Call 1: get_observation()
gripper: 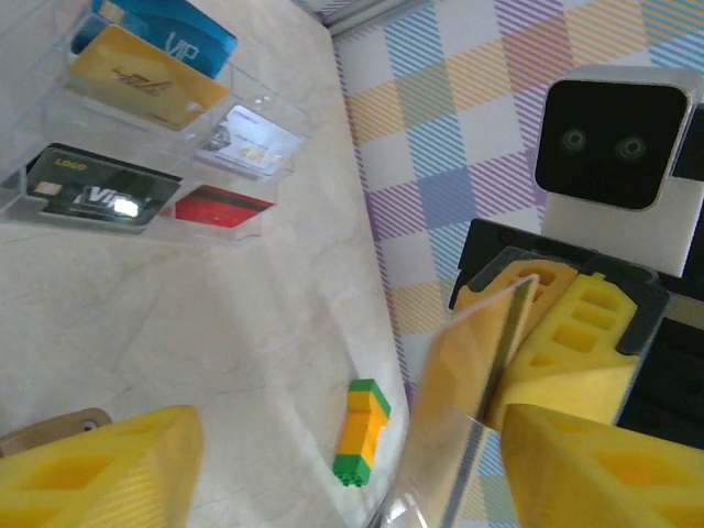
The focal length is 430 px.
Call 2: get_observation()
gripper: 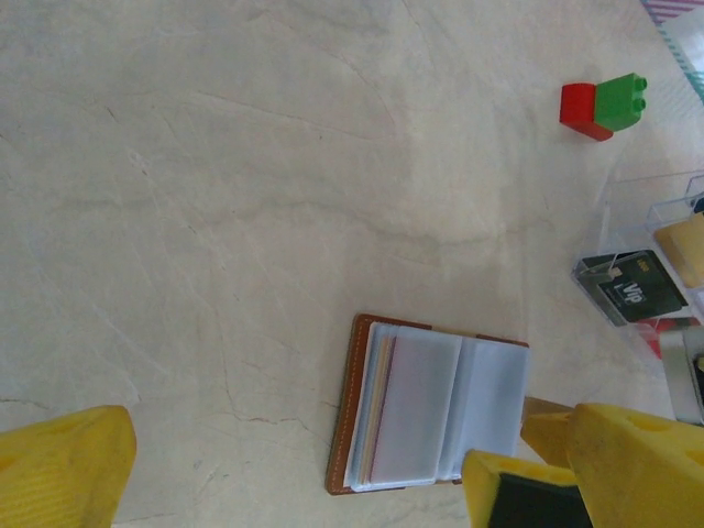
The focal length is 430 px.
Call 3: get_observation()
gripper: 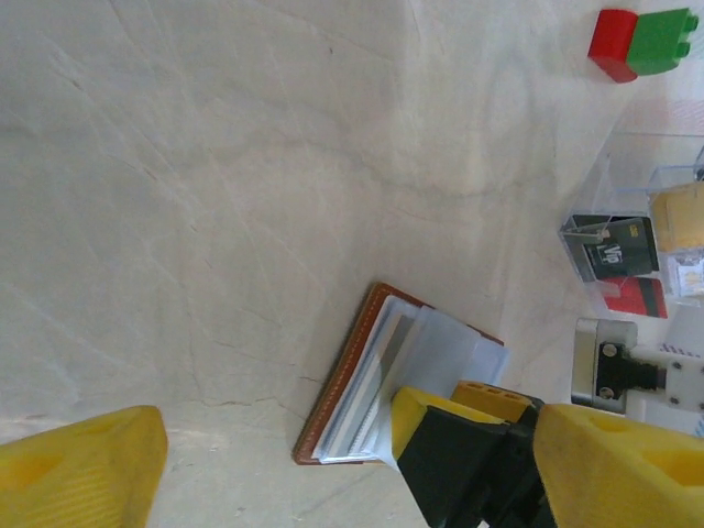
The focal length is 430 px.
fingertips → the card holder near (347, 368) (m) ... 0.131
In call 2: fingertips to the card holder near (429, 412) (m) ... 0.199
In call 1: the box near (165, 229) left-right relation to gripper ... left
